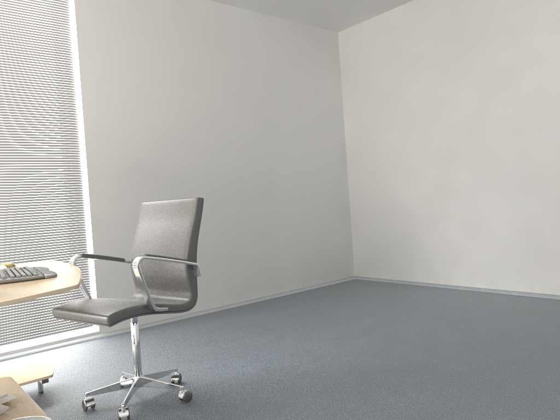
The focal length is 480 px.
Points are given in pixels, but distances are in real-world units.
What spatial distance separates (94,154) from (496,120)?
356 cm

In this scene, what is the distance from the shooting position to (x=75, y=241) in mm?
3889

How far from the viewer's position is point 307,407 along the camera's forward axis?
2.32 metres

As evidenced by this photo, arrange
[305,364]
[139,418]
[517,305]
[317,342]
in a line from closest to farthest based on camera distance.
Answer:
[139,418], [305,364], [317,342], [517,305]

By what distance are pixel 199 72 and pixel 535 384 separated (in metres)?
3.70

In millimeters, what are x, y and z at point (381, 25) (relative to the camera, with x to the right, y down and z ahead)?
(1125, -2040, 5376)

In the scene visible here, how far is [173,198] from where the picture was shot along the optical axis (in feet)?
14.4

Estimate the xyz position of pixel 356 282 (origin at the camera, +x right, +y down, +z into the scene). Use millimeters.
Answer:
(892, 841, 5630)

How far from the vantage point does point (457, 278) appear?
4.87 m

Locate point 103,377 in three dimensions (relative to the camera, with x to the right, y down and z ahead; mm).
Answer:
(-1076, 1019, 2950)

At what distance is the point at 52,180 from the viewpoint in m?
3.79

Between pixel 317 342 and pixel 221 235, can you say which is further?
pixel 221 235

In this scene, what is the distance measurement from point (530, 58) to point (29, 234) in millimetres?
4368

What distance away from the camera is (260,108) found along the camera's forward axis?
16.6 feet

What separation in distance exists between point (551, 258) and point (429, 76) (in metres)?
2.11

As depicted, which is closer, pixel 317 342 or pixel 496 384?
pixel 496 384

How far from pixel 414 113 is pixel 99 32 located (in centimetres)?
315

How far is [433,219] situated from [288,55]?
7.73ft

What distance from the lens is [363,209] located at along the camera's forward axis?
5.73m

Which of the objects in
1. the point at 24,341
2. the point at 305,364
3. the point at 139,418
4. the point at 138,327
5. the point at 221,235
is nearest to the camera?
the point at 139,418

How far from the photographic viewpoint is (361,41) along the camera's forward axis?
5607 millimetres

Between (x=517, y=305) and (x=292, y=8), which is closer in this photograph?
(x=517, y=305)

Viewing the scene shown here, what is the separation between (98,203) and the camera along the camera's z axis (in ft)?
12.9
